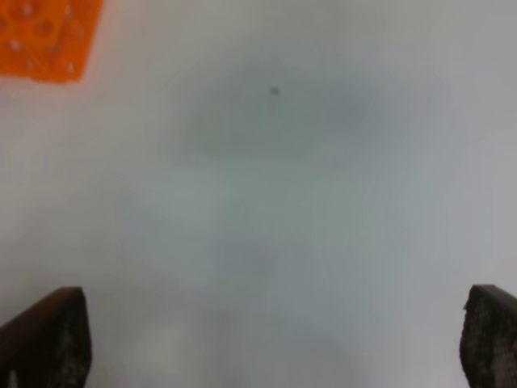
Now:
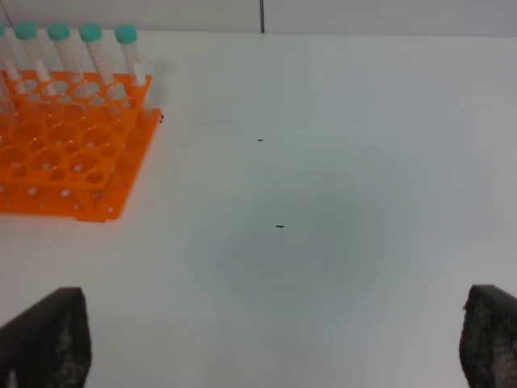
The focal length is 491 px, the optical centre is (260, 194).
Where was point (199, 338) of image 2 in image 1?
[182, 223]
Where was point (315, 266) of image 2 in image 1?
[314, 142]
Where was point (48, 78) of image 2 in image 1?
out of view
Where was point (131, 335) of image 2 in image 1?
[106, 219]
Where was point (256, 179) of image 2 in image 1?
[247, 30]
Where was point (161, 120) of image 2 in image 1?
out of view
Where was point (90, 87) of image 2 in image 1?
out of view
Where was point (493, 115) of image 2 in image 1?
out of view
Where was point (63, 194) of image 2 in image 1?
[14, 46]
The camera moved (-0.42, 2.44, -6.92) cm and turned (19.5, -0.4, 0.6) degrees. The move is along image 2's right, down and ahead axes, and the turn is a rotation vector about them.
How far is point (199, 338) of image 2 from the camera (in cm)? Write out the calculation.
Match in image 1: (182, 223)
Lens distortion: small
Without the rotation = (182, 223) rotated by (-19.5, 0.4, -0.6) degrees = (180, 402)
Disparity in y = 402 − 338 = 64 px
Pixels from centre = 402 − 194 = 208 px
Depth = (focal length × move down − pixels from centre × move ahead) ÷ disparity = (491 × 2.44 − 208 × (-6.92)) ÷ 64 = (1198.04 − (-1439.36)) ÷ 64 = 2637.4 ÷ 64 = 41.2 cm
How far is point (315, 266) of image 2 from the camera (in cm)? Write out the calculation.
Match in image 1: (314, 142)
Lens distortion: small
Without the rotation = (314, 142) rotated by (-19.5, 0.4, -0.6) degrees = (319, 311)
Disparity in y = 311 − 266 = 45 px
Pixels from centre = 311 − 194 = 117 px
Depth = (focal length × move down − pixels from centre × move ahead) ÷ disparity = (491 × 2.44 − 117 × (-6.92)) ÷ 45 = (1198.04 − (-809.64)) ÷ 45 = 2007.68 ÷ 45 = 44.6 cm
